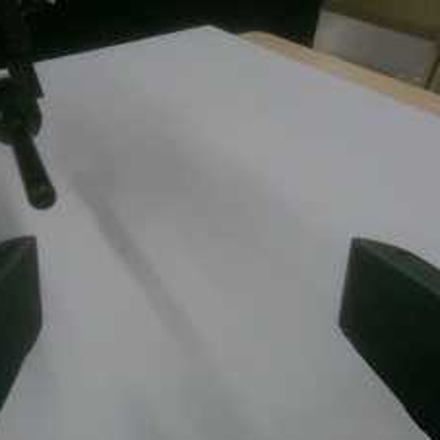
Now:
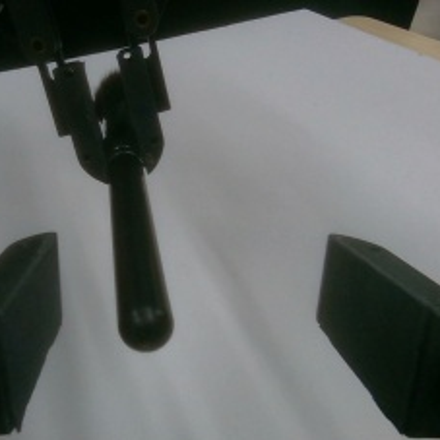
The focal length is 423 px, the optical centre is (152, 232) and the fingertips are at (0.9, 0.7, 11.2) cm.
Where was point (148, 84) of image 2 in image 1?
[32, 81]
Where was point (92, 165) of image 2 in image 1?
out of view
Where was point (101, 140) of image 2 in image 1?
[0, 119]
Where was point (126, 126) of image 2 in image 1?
[16, 110]
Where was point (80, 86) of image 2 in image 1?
out of view
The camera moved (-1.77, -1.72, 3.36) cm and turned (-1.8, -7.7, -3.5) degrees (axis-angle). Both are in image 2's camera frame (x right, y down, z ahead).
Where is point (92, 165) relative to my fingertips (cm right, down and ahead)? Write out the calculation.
In image 1: out of view, so can't triangulate
Depth ≈ 13.9 cm
Right of the camera = (x - centre x) × depth / focal length = (92 - 152) × 13.9 / 423 = -2.0 cm
Down from the camera = (y - centre y) × depth / focal length = (165 - 232) × 13.9 / 423 = -2.2 cm
Offset = (right, down, depth) - fingertips = (-2.0, -2.2, 13.9) - (0.9, 0.7, 11.2) = (-2.9, -2.9, 2.7) cm
Between the fingers? no
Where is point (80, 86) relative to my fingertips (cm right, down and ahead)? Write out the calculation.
In image 1: out of view, so can't triangulate
Depth ≈ 12.8 cm
Right of the camera = (x - centre x) × depth / focal length = (80 - 152) × 12.8 / 423 = -2.2 cm
Down from the camera = (y - centre y) × depth / focal length = (86 - 232) × 12.8 / 423 = -4.4 cm
Offset = (right, down, depth) - fingertips = (-2.2, -4.4, 12.8) - (0.9, 0.7, 11.2) = (-3.1, -5.1, 1.6) cm
Between the fingers? no
